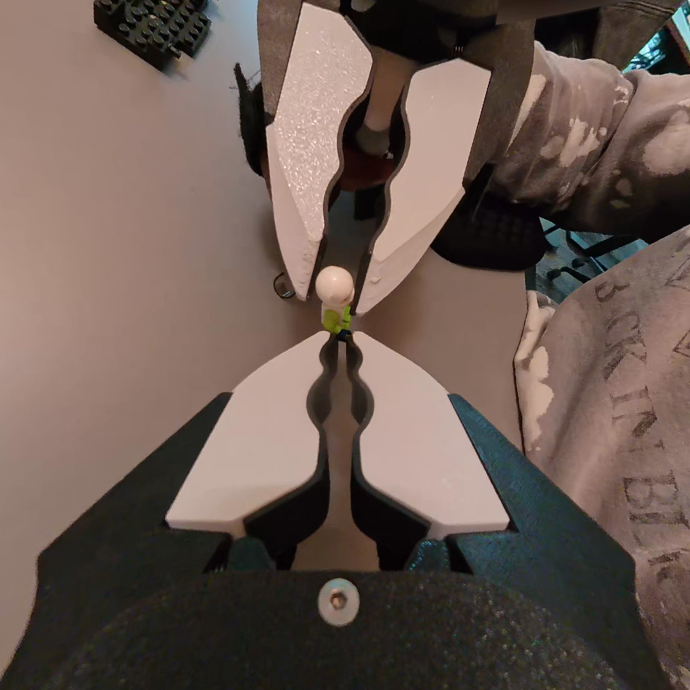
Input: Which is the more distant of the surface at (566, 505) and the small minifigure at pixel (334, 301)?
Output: It would be the small minifigure at pixel (334, 301).
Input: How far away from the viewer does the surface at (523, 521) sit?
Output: That's 63 mm.
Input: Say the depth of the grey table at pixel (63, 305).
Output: Looks like 143 mm.
